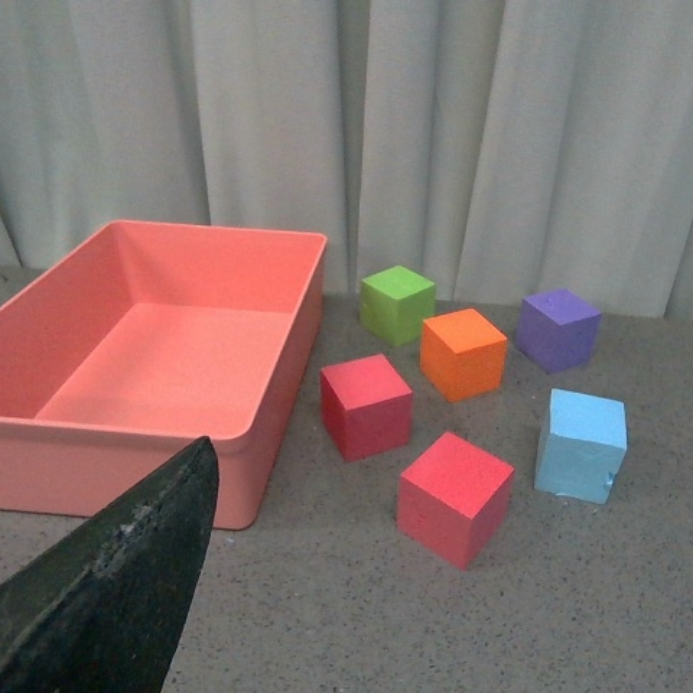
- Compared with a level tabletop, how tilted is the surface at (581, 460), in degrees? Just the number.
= 89
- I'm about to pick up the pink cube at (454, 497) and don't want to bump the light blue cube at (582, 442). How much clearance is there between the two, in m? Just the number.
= 0.049
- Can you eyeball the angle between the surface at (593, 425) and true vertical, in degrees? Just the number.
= 90
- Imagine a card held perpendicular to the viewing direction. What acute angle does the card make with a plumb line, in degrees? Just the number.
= 33
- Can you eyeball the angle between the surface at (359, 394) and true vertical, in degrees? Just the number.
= 89
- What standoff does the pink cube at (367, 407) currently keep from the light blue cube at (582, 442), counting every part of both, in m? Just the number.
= 0.105
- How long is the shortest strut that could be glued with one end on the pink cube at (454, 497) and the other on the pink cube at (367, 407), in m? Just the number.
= 0.054
